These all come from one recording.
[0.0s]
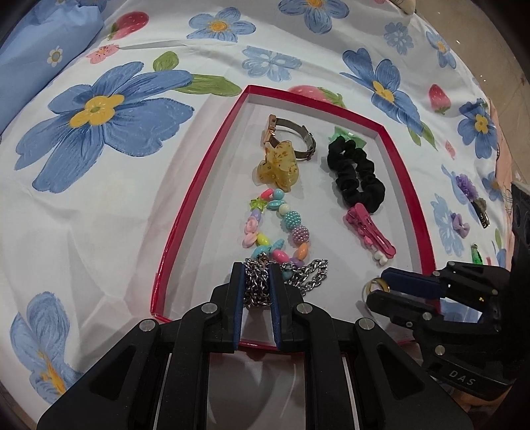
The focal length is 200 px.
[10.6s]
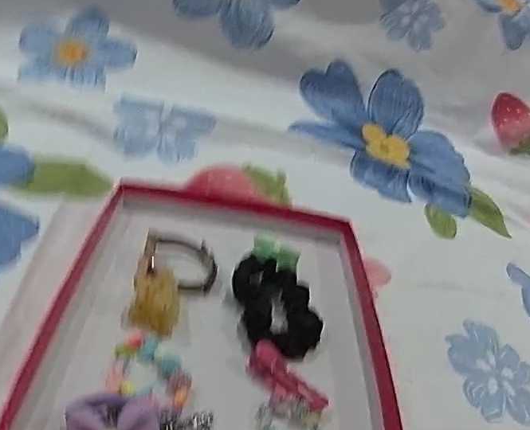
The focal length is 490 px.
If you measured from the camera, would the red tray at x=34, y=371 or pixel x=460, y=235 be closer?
The red tray at x=34, y=371, by the look of it.
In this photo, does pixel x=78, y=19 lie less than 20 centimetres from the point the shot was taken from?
no
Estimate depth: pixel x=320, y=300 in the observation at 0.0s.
Roughly 12.9 centimetres.
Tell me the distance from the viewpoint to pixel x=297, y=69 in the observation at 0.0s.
Close to 30.8 centimetres.
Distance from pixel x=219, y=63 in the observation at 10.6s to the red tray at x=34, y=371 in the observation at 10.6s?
Roughly 48.8 centimetres.
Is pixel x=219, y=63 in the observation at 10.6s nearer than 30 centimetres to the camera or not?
no
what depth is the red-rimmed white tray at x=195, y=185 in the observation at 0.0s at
Its depth is about 13.7 centimetres.
